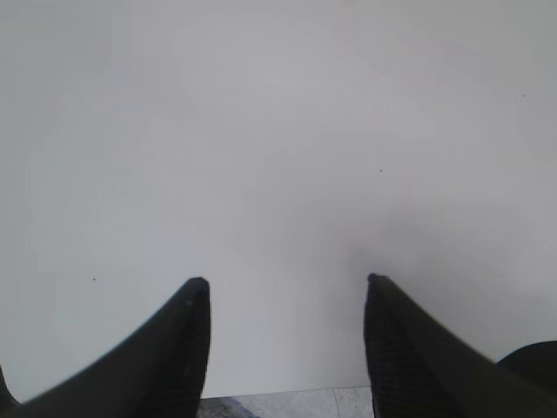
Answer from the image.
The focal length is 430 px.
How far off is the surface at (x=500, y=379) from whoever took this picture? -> 0.072 m
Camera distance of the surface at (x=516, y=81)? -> 0.288 m
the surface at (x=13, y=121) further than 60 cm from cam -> nope
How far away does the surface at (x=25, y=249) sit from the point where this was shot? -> 0.364 m
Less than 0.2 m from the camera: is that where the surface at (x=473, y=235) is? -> nope
